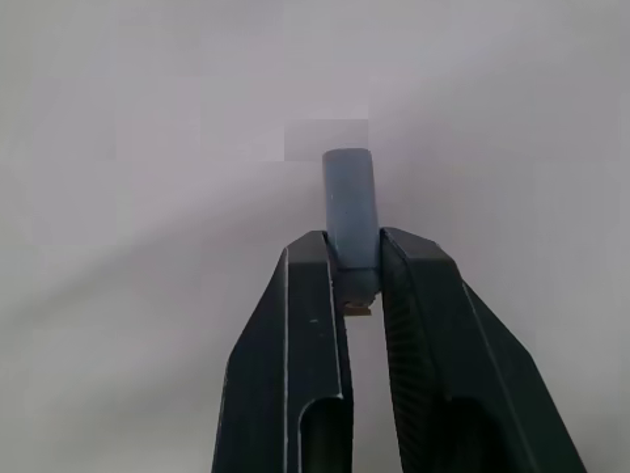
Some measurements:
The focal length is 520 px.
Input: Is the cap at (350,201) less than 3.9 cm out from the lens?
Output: nope
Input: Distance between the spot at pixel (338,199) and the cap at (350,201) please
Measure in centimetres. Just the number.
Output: 0.2
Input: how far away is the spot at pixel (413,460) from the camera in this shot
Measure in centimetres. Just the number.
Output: 7.0
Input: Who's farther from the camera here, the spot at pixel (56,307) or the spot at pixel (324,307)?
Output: spot at pixel (56,307)
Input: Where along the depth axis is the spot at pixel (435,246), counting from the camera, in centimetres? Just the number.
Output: 8.4
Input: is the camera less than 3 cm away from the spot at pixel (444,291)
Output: nope
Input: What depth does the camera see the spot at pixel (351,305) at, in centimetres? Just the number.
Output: 9.6
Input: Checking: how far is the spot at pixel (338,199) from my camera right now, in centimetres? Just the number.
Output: 9.7
